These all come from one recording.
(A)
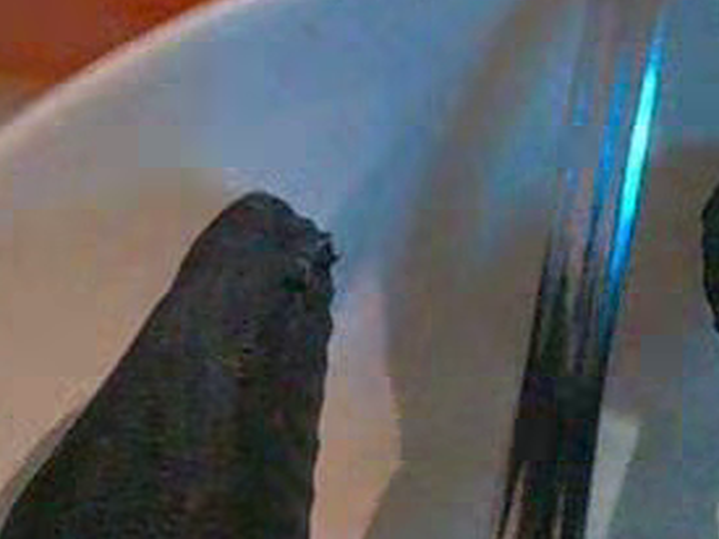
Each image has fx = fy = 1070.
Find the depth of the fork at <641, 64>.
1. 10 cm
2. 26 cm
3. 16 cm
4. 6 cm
1

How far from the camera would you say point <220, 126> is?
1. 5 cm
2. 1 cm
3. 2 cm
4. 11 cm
4

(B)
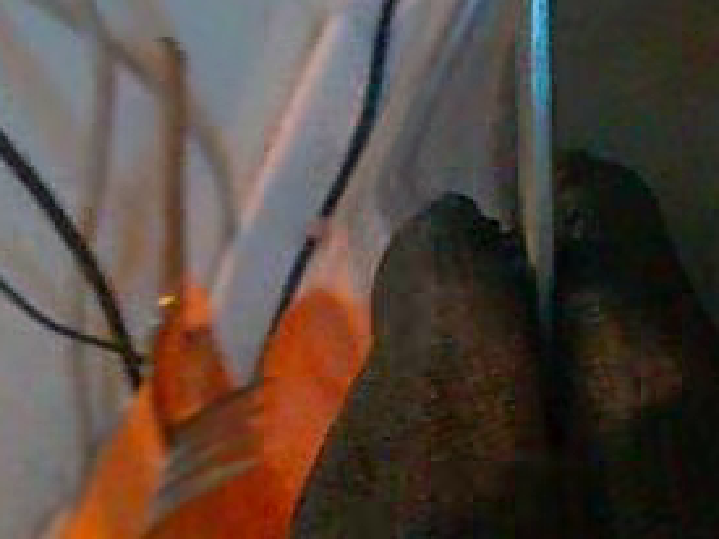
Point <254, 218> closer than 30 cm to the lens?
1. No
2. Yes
1

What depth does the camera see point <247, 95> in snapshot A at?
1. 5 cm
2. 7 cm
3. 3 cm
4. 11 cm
4

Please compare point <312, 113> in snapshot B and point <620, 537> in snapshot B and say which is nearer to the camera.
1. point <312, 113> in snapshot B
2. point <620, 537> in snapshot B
2

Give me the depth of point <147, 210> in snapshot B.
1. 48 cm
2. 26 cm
1

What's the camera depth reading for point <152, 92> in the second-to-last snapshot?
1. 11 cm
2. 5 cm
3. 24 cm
1

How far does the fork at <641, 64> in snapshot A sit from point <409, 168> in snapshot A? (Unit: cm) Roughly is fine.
3 cm.

